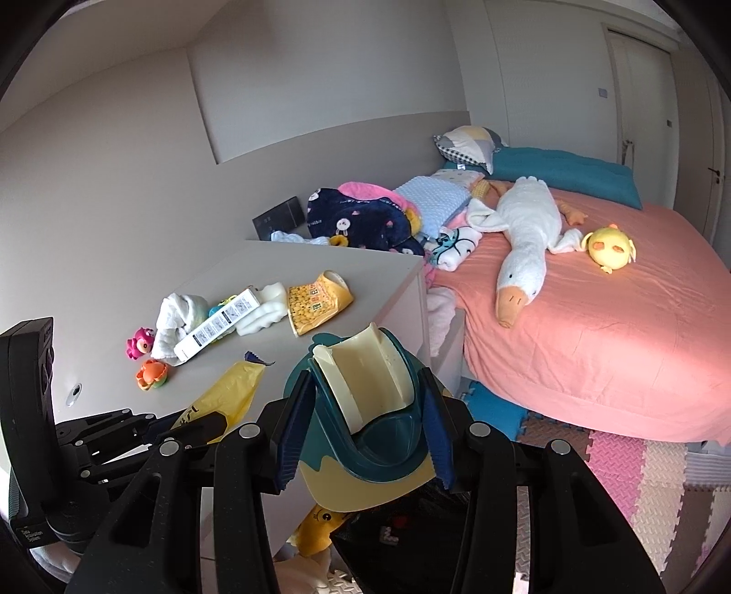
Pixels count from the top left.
Tell me the distance from the viewpoint to the surface at (388, 103). Measure in inches. Number only. 42.5
Which lies at a shorter distance from the camera: the surface at (307, 196) or the surface at (336, 424)? surface at (336, 424)
does the surface at (364, 179) sit closer to the lens than the surface at (246, 262) does No
Estimate depth: the surface at (344, 99). Measure in inches. Number only. 33.4
Between the surface at (336, 424) and the surface at (344, 99), what's the distance? Measure in inches. Number only. 43.9
For this image, determine the depth of the surface at (488, 459). Measure in inches. Number only. 2.4
